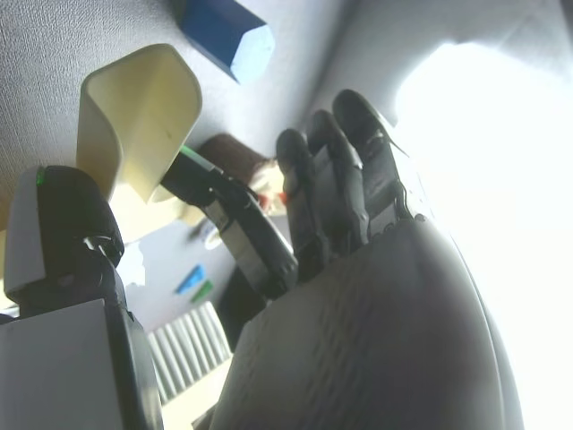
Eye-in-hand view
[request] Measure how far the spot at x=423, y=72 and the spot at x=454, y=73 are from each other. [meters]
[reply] 0.024 meters.
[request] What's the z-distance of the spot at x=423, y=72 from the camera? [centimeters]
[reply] 24.4 centimeters.
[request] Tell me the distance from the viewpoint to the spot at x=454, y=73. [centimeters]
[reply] 23.2 centimeters.
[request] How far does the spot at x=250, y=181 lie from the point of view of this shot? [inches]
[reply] 7.8 inches.
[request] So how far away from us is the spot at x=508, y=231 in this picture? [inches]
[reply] 11.1 inches.
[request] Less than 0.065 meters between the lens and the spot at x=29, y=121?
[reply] No.
